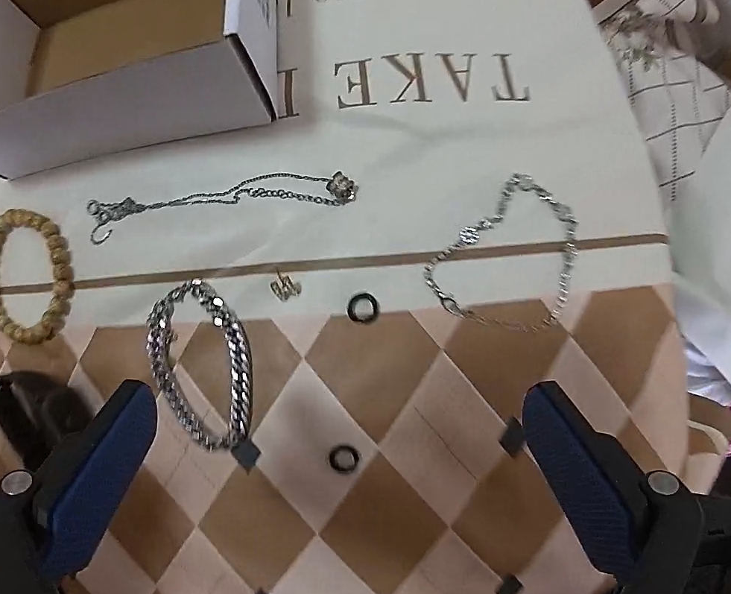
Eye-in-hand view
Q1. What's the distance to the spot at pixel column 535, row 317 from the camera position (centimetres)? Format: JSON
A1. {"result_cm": 19.7}

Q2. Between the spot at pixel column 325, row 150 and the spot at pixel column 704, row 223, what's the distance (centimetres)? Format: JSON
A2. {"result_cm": 48.4}

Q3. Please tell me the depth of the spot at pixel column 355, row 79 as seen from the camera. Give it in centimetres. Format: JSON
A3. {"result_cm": 20.6}

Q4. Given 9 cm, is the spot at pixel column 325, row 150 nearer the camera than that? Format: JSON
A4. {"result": false}

